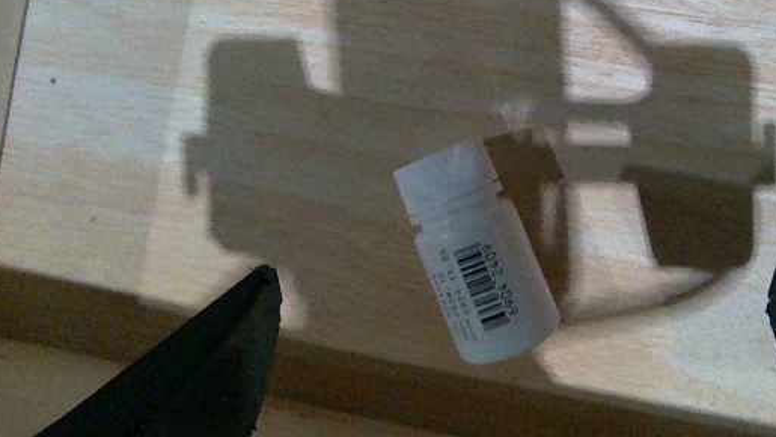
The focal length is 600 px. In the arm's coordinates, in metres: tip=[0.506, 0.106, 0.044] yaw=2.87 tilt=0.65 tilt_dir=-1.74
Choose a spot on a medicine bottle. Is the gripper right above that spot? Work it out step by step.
Medicine bottle: pixel (475, 255)
Where the gripper would land: (517, 271)
Gap right in the image ≈ -0.010 m
Gap up in the image ≈ 0.003 m
Image right, in the arm's axes = (cos(yaw), sin(yaw)) = (cos(2.87), sin(2.87)) = (-0.963, 0.268)
Image up, in the arm's axes = (-sin(yaw), cos(yaw)) = (-0.268, -0.963)
Move = gap right × image right + gap up × image up = -0.010 × (-0.963, 0.268) + 0.003 × (-0.268, -0.963) = (0.009, -0.006) m
New position = tip + move = (0.506, 0.106) + (0.009, -0.006) = (0.515, 0.100) m
Length of the move = √(0.009² + (-0.006)²) = 0.011 m
Lined up (within 0.02 m)? 0.011 < 0.02, so yes
